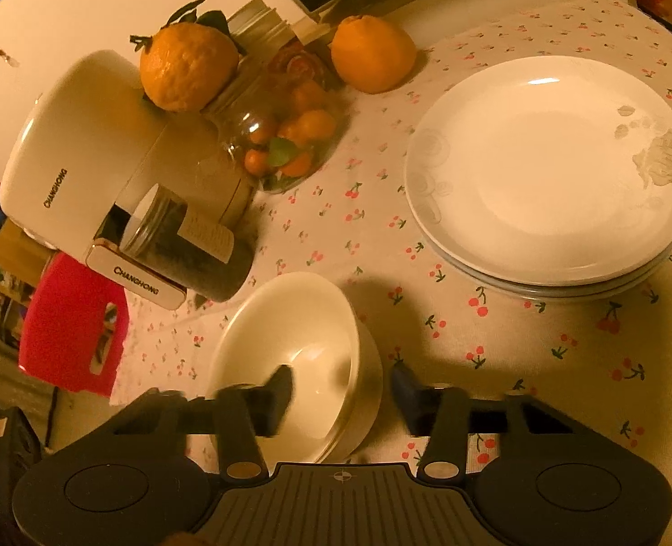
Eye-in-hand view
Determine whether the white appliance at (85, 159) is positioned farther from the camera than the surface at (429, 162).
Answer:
yes
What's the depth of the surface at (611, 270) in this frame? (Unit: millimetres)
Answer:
Maybe 101 millimetres.
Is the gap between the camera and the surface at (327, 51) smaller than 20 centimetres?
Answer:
no
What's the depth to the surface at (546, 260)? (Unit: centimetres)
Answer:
Around 14.4 centimetres.
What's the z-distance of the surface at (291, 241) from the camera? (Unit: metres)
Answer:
The surface at (291, 241) sits about 0.300 metres away.
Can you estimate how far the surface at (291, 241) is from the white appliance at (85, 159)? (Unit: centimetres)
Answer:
About 22.8 centimetres apart.
